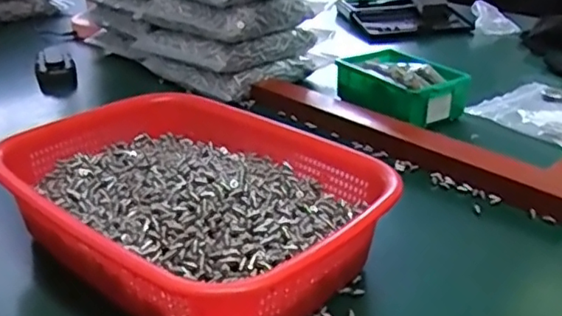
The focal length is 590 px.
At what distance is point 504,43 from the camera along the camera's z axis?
1052 millimetres

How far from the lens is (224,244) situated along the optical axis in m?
0.391

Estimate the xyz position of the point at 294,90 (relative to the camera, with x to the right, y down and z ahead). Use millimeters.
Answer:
(20, -97, 855)

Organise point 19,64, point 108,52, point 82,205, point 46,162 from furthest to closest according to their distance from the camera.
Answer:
point 19,64 > point 108,52 > point 46,162 > point 82,205

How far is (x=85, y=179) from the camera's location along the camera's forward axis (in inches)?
19.09

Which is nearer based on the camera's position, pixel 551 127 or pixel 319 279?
pixel 319 279

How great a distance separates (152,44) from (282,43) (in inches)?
7.28

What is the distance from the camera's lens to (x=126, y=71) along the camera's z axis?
1.013 metres

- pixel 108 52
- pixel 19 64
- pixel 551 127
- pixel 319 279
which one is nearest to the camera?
pixel 319 279

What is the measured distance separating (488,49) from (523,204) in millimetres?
603

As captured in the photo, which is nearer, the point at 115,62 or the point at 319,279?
the point at 319,279

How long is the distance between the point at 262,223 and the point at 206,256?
4.7 centimetres

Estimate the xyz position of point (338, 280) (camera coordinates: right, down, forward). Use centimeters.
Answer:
(3.9, 8.3, 40.2)

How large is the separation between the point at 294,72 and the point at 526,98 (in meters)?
0.307

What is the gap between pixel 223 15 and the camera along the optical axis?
0.718 metres

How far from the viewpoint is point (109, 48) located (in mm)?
973

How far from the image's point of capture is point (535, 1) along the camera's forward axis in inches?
71.36

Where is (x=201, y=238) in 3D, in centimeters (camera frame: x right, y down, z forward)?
(-5.3, 5.4, 39.5)

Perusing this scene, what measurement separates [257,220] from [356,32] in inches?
31.45

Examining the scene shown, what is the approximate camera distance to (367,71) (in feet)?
2.361

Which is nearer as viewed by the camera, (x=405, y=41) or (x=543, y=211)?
(x=543, y=211)

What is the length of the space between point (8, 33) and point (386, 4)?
0.728m

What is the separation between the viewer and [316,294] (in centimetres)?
38.5
